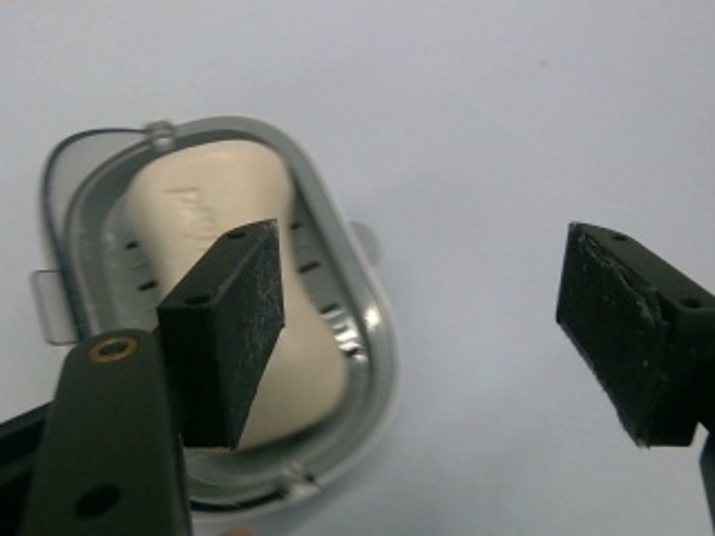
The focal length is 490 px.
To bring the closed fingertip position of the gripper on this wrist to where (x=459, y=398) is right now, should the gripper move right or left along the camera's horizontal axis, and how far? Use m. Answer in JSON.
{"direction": "right", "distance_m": 0.028}

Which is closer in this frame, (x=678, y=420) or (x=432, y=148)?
(x=678, y=420)

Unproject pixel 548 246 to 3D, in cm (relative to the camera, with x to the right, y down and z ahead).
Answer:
(8.7, -1.0, 21.5)

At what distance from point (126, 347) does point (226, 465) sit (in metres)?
0.081

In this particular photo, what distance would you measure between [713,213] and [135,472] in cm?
27.1

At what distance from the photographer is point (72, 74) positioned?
0.223 m

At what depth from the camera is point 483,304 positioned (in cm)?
20.2

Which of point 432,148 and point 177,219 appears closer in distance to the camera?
point 177,219

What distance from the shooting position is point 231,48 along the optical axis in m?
0.237

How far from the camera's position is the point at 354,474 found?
0.573ft

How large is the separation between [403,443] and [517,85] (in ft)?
0.611

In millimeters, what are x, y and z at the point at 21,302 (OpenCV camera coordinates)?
(-122, 13, 185)

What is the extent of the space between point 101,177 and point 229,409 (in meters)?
0.117

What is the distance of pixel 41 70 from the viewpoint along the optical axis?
0.222 m

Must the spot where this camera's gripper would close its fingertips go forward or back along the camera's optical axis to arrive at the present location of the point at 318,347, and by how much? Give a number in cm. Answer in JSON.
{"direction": "forward", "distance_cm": 3.5}

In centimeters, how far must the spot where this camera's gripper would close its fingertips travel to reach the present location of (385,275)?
9.6

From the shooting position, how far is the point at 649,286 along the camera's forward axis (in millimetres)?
77

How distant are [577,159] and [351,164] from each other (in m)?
0.113

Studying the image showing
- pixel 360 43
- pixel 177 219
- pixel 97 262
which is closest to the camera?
pixel 177 219

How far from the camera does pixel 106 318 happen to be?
160 mm

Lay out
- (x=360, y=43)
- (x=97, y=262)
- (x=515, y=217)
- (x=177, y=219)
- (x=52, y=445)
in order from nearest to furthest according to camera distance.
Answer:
1. (x=52, y=445)
2. (x=177, y=219)
3. (x=97, y=262)
4. (x=515, y=217)
5. (x=360, y=43)

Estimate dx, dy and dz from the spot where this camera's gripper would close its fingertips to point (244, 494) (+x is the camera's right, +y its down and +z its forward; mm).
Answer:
(-44, 69, 34)

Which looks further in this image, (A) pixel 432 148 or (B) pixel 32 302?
(A) pixel 432 148

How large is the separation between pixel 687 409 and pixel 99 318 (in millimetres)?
158

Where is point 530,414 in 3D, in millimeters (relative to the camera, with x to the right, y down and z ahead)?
(69, 58, 187)

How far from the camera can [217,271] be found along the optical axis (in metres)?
0.086

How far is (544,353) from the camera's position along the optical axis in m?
0.197
